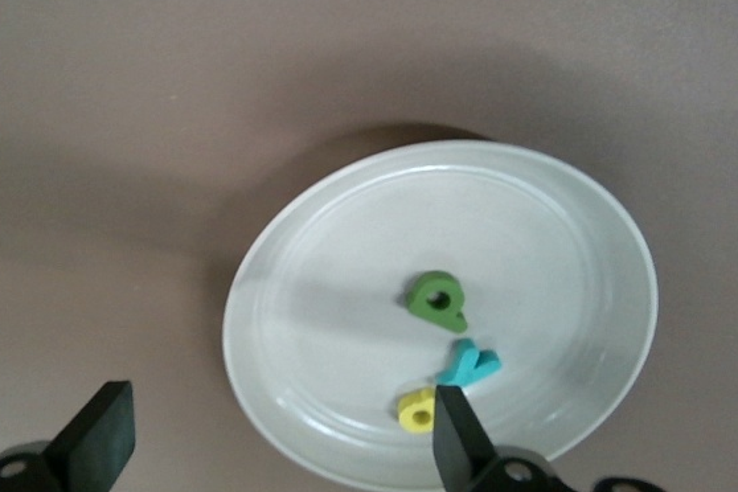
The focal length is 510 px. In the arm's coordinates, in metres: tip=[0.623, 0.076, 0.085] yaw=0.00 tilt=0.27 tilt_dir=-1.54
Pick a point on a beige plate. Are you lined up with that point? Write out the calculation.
Beige plate: at (332, 287)
Where the gripper would land: (295, 273)
Offset right in the picture: about 0.018 m
Offset up in the picture: about -0.010 m
Picture right, in the arm's axes = (cos(yaw), sin(yaw)) = (cos(0.00), sin(0.00)) = (1.000, 0.000)
Picture up, in the arm's axes = (-sin(yaw), cos(yaw)) = (0.000, 1.000)
Move = offset right * picture right + offset up * picture up = 0.018 * (1.000, 0.000) + (-0.010) * (0.000, 1.000) = (0.018, -0.010) m
Target = tip + move = (0.623, 0.076) + (0.018, -0.010) = (0.641, 0.066) m
Length of the move = sqrt(0.018^2 + (-0.010)^2) = 0.021 m
Lined up (within 0.02 m)? 0.021 >= 0.02, so no
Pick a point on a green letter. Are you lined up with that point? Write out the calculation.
Green letter: at (439, 300)
Where the gripper would land: (295, 273)
Offset right in the picture: about 0.069 m
Offset up in the picture: about -0.018 m
Picture right, in the arm's axes = (cos(yaw), sin(yaw)) = (cos(0.00), sin(0.00)) = (1.000, 0.000)
Picture up, in the arm's axes = (-sin(yaw), cos(yaw)) = (0.000, 1.000)
Move = offset right * picture right + offset up * picture up = 0.069 * (1.000, 0.000) + (-0.018) * (0.000, 1.000) = (0.069, -0.018) m
Target = tip + move = (0.623, 0.076) + (0.069, -0.018) = (0.692, 0.058) m
Length of the move = sqrt(0.069^2 + (-0.018)^2) = 0.071 m
Lined up (within 0.02 m)? 0.071 >= 0.02, so no
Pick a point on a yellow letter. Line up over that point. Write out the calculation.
Yellow letter: at (417, 410)
Where the gripper would land: (295, 273)
Offset right in the picture: about 0.064 m
Offset up in the picture: about -0.090 m
Picture right, in the arm's axes = (cos(yaw), sin(yaw)) = (cos(0.00), sin(0.00)) = (1.000, 0.000)
Picture up, in the arm's axes = (-sin(yaw), cos(yaw)) = (0.000, 1.000)
Move = offset right * picture right + offset up * picture up = 0.064 * (1.000, 0.000) + (-0.090) * (0.000, 1.000) = (0.064, -0.090) m
Target = tip + move = (0.623, 0.076) + (0.064, -0.090) = (0.687, -0.014) m
Length of the move = sqrt(0.064^2 + (-0.090)^2) = 0.110 m
Lined up before moving (within 0.02 m)? 0.110 >= 0.02, so no
